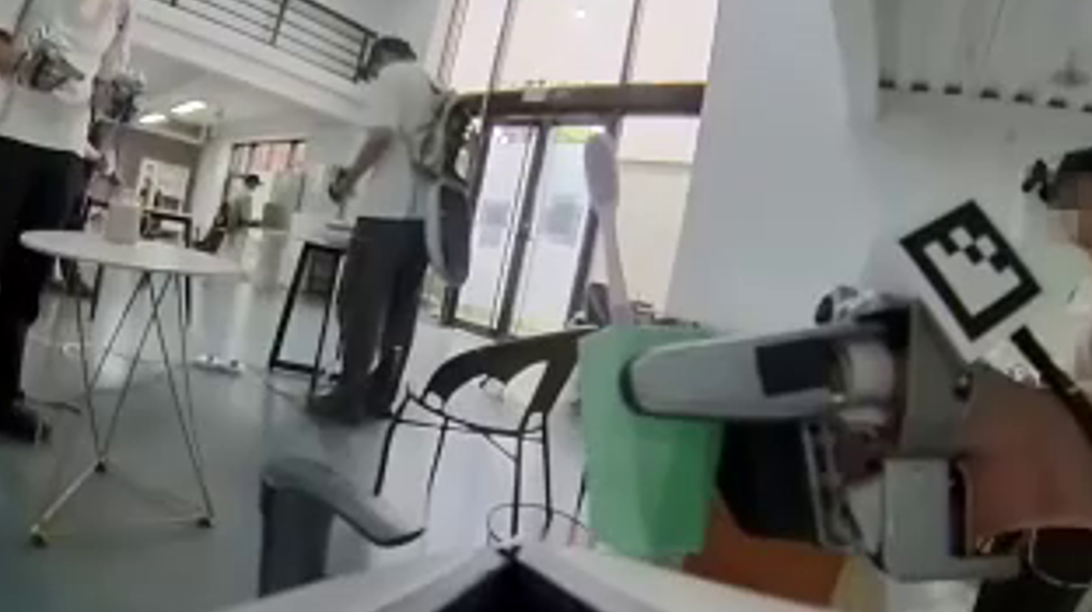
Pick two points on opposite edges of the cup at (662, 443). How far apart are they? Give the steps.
Physical span ≈ 5.7 cm
Endpoints: (584, 445), (720, 442)
Span in the image = √((720 - 584)² + (445 - 442)²) = 136 px
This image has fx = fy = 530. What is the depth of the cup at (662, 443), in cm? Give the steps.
Distance = focal length × physical span / span in the image = 530 × 5.7 / 136 = 22.2 cm
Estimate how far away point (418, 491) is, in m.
1.667
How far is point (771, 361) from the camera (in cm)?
18.7
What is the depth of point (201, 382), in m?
2.143
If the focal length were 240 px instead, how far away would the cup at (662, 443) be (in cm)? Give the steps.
Distance = focal length × physical span / span in the image = 240 × 5.7 / 136 = 10.1 cm
